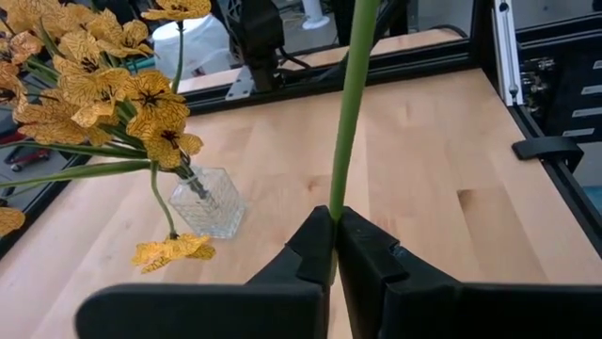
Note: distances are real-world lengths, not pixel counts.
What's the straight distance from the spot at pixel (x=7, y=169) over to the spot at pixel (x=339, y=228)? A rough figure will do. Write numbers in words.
three hundred sixty-eight centimetres
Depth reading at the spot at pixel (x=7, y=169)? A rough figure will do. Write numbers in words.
two hundred sixty-seven centimetres
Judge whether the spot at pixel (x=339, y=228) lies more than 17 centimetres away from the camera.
no
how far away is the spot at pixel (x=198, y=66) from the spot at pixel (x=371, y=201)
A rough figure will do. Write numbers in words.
two hundred nineteen centimetres
